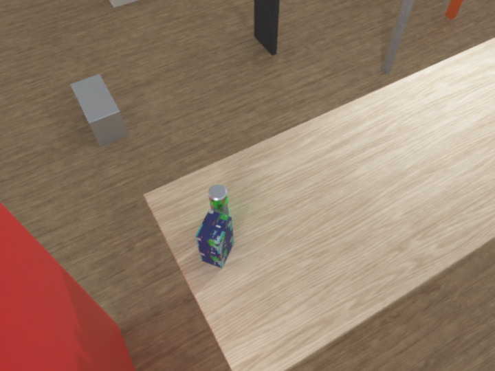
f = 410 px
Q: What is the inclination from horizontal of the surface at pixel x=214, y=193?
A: Approx. 1°.
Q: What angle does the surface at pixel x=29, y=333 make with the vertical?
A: Approx. 0°.
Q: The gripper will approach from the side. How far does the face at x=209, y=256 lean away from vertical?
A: Approx. 0°.
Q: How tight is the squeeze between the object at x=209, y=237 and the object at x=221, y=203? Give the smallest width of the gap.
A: Approx. 45 millimetres.
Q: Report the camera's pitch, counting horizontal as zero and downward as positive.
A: Approx. 56°.
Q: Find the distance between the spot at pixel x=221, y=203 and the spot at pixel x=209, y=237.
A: Approx. 137 millimetres.
